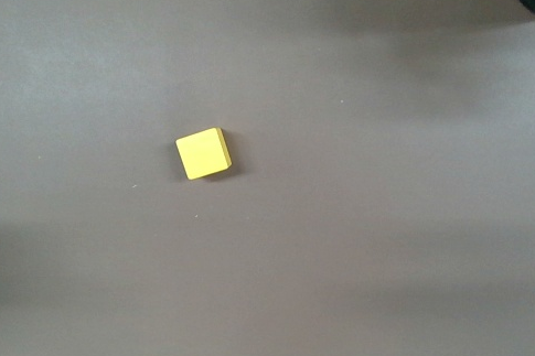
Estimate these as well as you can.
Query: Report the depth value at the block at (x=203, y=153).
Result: 497 mm or so.
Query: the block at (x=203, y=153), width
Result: Something like 56 mm.
